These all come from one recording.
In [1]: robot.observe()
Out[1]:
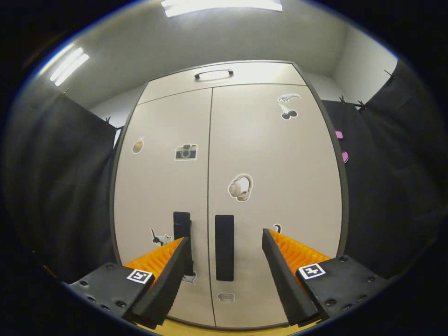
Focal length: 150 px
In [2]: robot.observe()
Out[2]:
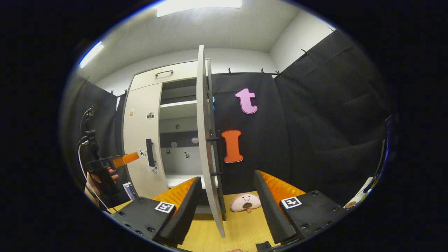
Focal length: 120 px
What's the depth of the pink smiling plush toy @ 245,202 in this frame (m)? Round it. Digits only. 0.64
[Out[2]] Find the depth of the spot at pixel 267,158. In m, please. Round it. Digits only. 0.97
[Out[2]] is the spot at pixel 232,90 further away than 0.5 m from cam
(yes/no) yes
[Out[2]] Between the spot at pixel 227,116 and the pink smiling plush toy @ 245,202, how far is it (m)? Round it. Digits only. 0.85
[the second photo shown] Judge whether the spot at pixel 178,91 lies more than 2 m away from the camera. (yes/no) no
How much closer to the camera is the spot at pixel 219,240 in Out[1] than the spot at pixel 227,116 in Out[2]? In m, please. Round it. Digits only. 0.83
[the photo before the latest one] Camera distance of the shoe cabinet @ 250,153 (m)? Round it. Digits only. 0.29
